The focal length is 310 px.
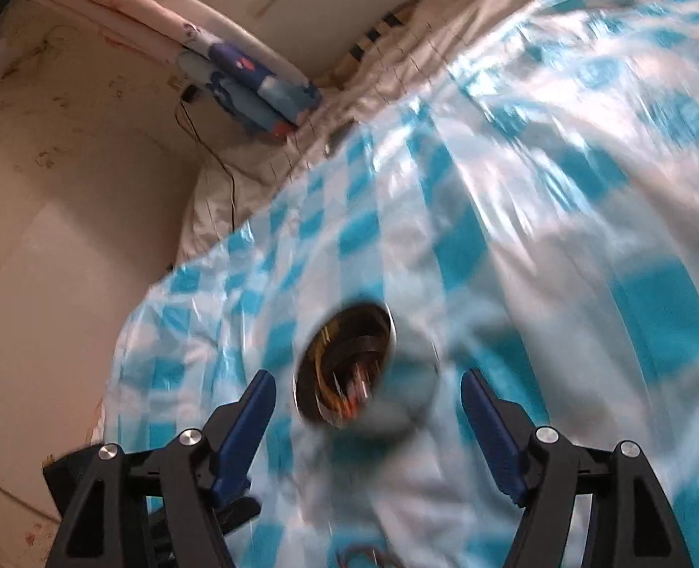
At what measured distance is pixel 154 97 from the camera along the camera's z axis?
875 millimetres

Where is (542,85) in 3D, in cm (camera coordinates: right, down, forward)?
(19.2, -20.7, 22.2)

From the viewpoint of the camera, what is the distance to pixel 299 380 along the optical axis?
0.23 m

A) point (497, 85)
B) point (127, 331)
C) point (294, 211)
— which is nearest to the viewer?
point (497, 85)

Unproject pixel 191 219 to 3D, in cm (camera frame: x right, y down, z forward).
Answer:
(-44.5, -18.3, 77.9)

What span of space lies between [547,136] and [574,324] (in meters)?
0.16

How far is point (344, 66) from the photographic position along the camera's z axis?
748 millimetres

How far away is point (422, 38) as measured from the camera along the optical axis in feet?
1.80

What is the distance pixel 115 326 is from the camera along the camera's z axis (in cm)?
69.5

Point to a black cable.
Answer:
(215, 155)

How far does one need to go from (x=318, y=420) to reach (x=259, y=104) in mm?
834

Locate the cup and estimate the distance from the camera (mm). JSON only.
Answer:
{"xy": [417, 387], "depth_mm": 177}

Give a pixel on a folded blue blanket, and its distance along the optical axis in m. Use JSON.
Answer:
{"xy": [250, 95], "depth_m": 0.714}

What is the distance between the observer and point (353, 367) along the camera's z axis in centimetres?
22.6

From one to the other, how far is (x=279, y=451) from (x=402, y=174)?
329 millimetres

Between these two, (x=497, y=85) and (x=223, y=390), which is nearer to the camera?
(x=497, y=85)

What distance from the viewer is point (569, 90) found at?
0.19 m

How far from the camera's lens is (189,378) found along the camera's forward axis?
42.2cm

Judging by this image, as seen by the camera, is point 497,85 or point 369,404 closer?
point 369,404

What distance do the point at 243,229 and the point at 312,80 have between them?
1.814 ft
